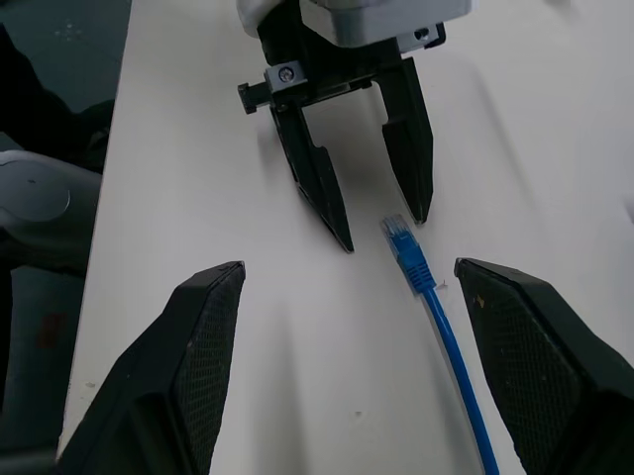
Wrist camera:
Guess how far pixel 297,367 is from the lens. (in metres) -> I'd estimate 0.171 metres.
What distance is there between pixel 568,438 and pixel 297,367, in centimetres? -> It's about 12.2 centimetres.
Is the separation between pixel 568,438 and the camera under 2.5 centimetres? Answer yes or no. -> No
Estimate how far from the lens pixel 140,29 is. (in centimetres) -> Its depth is about 25.2 centimetres.
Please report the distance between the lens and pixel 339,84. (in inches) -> That's 6.6 inches.
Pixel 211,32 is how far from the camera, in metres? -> It's 0.252 metres away.
